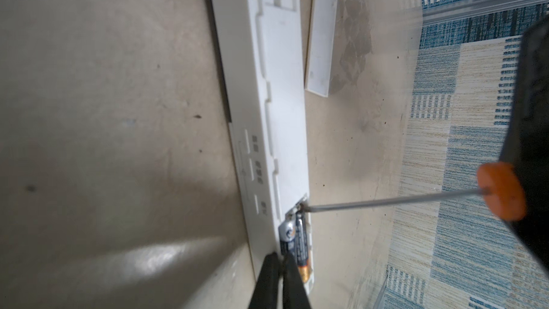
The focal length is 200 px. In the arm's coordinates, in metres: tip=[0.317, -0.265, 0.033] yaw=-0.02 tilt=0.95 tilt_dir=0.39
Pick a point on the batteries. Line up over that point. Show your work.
Batteries: pixel (299, 243)
Where the gripper would land: (247, 250)
Error right in the picture ≈ 0.008 m
Error up in the picture ≈ 0.008 m
Picture right, in the arm's axes = (cos(yaw), sin(yaw)) = (cos(-0.02), sin(-0.02)) = (1.000, -0.020)
Picture up, in the arm's axes = (-sin(yaw), cos(yaw)) = (0.020, 1.000)
Move = error right * picture right + error up * picture up = 0.008 * (1.000, -0.020) + 0.008 * (0.020, 1.000) = (0.008, 0.008) m
Target = tip + move = (0.317, -0.265) + (0.008, 0.008) = (0.325, -0.257) m
Distance to move = sqrt(0.008^2 + 0.008^2) = 0.011 m
Lined up to begin with (within 0.02 m)? 0.011 < 0.02, so yes
